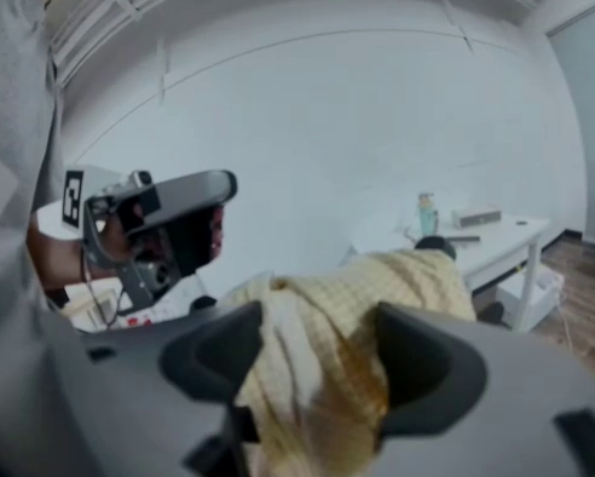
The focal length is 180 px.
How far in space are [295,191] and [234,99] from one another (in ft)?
2.40

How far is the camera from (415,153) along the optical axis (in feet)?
3.02

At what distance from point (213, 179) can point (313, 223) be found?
98.0 centimetres

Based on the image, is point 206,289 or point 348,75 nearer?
point 348,75

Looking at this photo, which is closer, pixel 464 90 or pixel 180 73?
pixel 464 90

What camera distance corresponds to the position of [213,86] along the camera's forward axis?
0.93 m

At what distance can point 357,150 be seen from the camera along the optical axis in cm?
95.9

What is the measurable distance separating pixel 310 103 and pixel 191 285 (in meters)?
1.40

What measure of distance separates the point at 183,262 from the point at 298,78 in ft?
4.03

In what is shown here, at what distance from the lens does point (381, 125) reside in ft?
2.96

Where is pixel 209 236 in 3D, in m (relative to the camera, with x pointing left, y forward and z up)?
(0.090, 0.180, 0.000)

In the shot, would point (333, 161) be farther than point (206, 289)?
No

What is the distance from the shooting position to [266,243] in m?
1.16

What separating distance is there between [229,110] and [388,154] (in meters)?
1.05

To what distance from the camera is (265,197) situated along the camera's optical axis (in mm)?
1087

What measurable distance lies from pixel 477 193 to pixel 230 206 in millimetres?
1721

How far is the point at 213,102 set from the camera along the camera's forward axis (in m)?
0.96

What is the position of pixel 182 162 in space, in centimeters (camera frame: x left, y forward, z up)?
(80.5, 108.5, 49.5)

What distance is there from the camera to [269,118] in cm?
96.0

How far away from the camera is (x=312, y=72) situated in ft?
2.81

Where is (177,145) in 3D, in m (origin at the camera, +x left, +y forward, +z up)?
(0.854, 1.059, 0.615)
